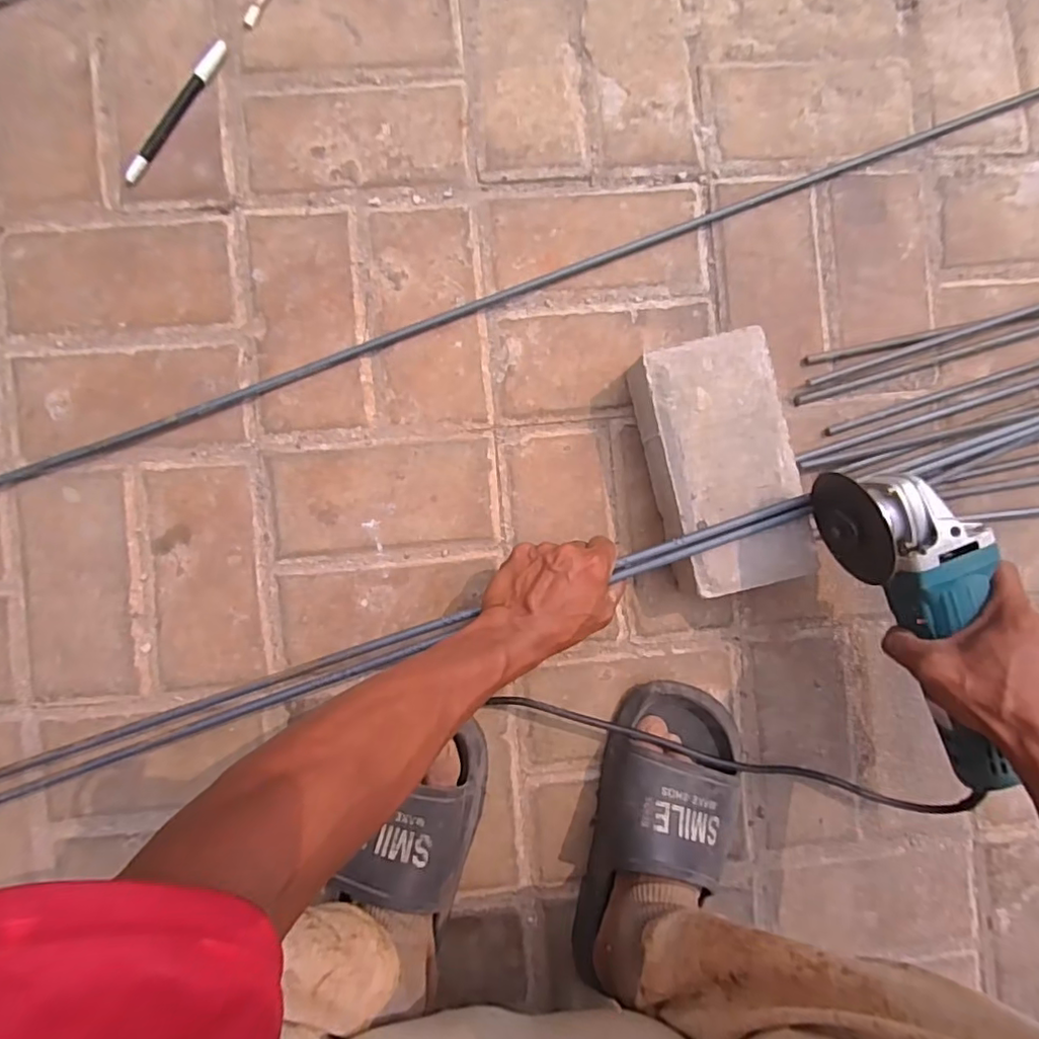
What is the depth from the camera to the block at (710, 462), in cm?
48.4
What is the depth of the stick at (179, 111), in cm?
49.3
